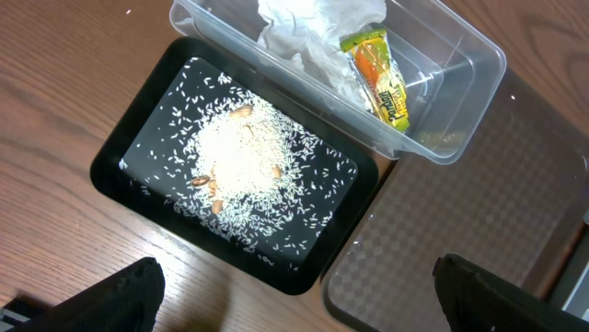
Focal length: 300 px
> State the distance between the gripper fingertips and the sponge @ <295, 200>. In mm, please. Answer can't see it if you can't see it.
can't see it
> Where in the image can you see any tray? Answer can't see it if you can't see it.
<147, 101>
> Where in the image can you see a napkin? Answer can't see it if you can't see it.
<313, 28>
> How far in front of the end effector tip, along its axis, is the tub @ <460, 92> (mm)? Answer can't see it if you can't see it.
269
